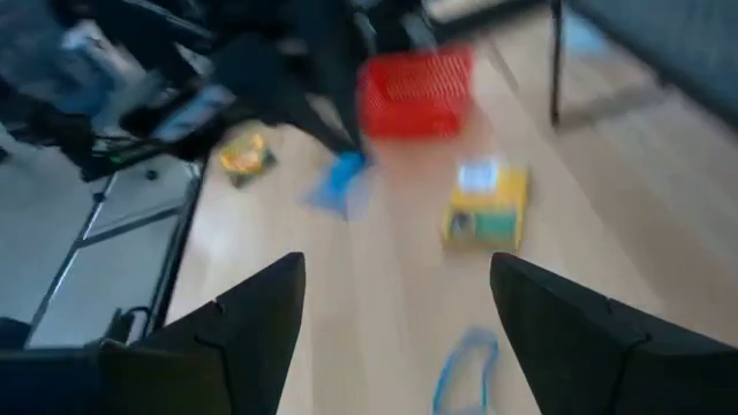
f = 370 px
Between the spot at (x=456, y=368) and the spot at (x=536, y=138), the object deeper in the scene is the spot at (x=536, y=138).
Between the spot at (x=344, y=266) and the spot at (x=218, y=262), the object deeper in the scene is the spot at (x=218, y=262).
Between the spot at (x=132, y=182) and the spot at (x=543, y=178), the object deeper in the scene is the spot at (x=132, y=182).
